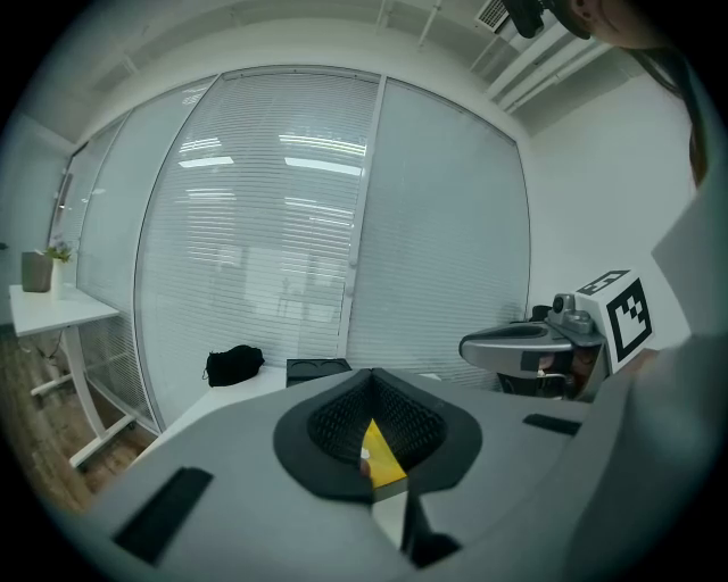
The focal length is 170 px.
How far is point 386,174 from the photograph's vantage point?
0.652 metres

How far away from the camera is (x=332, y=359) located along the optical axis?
0.563 meters

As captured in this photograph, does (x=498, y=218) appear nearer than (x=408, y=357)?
No

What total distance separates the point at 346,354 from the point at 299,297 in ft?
0.919

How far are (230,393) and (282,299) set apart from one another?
0.353 metres

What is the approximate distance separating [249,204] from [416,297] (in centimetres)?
77.0

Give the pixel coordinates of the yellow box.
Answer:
(383, 458)

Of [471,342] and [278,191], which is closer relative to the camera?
[471,342]

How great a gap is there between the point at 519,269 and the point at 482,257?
0.330m

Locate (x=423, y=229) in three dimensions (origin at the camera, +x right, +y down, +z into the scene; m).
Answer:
(0.245, -0.256, 0.689)

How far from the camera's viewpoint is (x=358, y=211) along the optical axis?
2.066 feet

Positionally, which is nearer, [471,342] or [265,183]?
[471,342]

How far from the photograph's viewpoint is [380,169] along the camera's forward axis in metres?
0.648

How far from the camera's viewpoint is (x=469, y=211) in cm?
73.2

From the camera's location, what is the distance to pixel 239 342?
22.24 inches

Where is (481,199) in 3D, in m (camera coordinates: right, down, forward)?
(0.611, -0.475, 0.748)

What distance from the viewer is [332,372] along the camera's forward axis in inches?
18.98

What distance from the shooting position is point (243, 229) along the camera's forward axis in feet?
1.822
